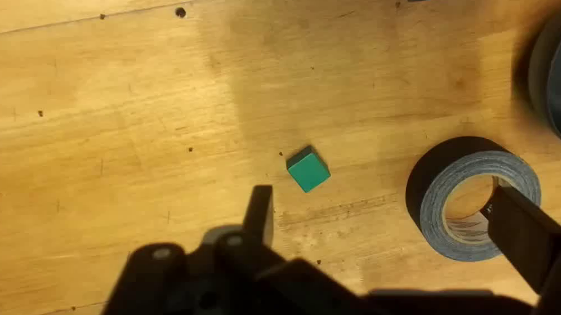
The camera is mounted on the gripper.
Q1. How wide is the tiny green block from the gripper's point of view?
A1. Maybe 3.4cm.

